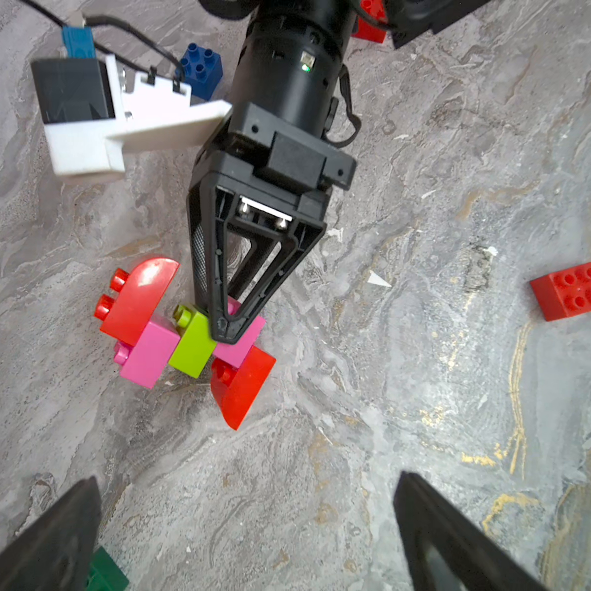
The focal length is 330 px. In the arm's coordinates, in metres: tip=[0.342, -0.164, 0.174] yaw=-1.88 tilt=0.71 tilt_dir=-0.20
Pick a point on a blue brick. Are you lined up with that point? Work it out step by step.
Blue brick: at (200, 64)
Where the gripper would land if lowered vertically: (268, 427)
Gap right in the image ≈ -0.054 m
Gap up in the image ≈ 0.287 m
Image right, in the arm's axes = (cos(yaw), sin(yaw)) = (cos(-1.88), sin(-1.88)) = (-0.304, -0.953)
Image up, in the arm's axes = (-sin(yaw), cos(yaw)) = (0.953, -0.304)
Move = gap right × image right + gap up × image up = -0.054 × (-0.304, -0.953) + 0.287 × (0.953, -0.304) = (0.290, -0.036) m
Target = tip + move = (0.342, -0.164) + (0.290, -0.036) = (0.632, -0.200) m
Length of the move = √(0.290² + (-0.036)²) = 0.292 m
Lined up (within 0.02 m)? 0.292 ≥ 0.02, so no
